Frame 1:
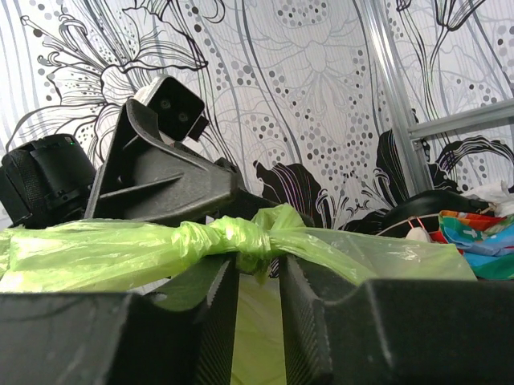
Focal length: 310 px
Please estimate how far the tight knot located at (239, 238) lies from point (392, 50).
0.813 m
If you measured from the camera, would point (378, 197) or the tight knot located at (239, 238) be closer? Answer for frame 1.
the tight knot located at (239, 238)
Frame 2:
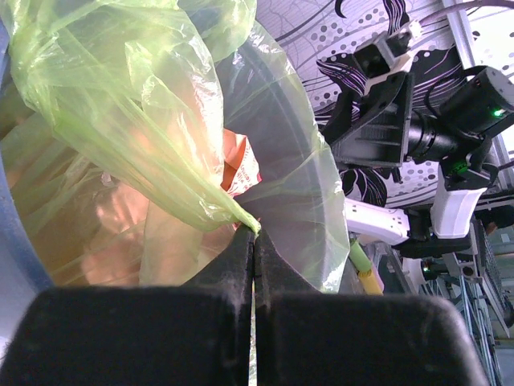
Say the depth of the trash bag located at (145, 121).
0.131 m
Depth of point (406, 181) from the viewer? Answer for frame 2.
0.824 m
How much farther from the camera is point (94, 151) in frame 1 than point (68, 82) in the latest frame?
0.463 m
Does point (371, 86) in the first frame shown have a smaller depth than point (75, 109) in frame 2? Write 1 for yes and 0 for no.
0
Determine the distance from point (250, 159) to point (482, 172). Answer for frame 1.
0.502 m
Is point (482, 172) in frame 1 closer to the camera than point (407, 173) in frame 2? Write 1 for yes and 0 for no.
1
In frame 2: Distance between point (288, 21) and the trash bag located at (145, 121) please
0.750 m
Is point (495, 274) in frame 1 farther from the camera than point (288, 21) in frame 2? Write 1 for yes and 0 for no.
0
